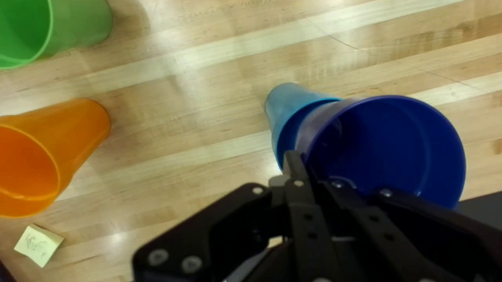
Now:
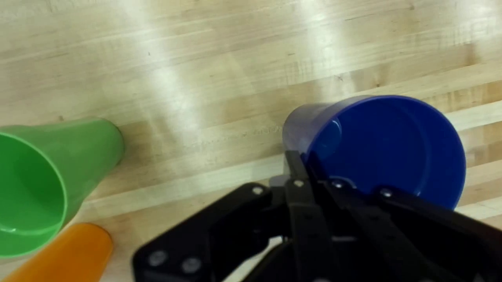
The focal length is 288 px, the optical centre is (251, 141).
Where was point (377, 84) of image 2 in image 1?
out of view
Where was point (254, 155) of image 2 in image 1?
[240, 29]
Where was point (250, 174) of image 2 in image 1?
[237, 50]
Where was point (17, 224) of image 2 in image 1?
[9, 55]
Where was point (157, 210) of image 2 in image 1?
[148, 86]
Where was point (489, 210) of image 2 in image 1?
[471, 91]
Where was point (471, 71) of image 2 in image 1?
out of view
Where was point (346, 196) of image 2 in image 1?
on the gripper
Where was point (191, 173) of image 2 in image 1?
[179, 48]
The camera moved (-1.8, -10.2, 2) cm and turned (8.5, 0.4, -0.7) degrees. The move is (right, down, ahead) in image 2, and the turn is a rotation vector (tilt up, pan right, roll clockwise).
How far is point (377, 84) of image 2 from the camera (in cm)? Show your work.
Same point in image 1: out of view, so can't triangulate
Estimated depth ≈ 34.7 cm
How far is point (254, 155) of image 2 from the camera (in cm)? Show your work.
Same point in image 1: (240, 29)
Lens distortion: small
Without the rotation = (240, 29) rotated by (-8.5, -0.4, 0.7) degrees = (240, 76)
Shift in y = 76 - 155 = -79 px
Pixels from centre = 76 - 141 = -65 px
Depth = (focal length · move down - pixels from centre · move ahead) / shift = (288 · (-10.2) - (-65) · 2) / (-79) = (-2937.6 - (-130)) / (-79) = -2807.6 / (-79) = 35.5 cm
